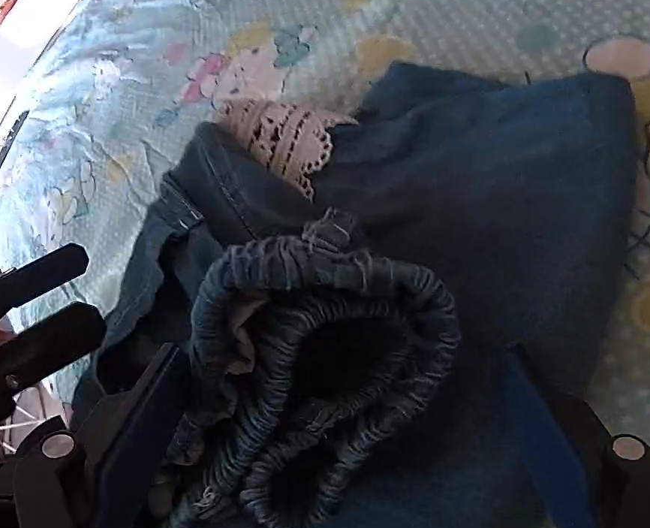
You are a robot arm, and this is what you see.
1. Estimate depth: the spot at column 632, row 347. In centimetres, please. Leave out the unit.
11.1
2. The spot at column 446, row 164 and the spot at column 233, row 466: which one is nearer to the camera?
spot at column 233, row 466
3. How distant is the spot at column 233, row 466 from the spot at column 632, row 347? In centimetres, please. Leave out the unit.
11.8
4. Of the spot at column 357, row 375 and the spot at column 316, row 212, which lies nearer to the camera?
spot at column 357, row 375
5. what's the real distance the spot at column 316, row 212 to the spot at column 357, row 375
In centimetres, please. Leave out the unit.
6.7
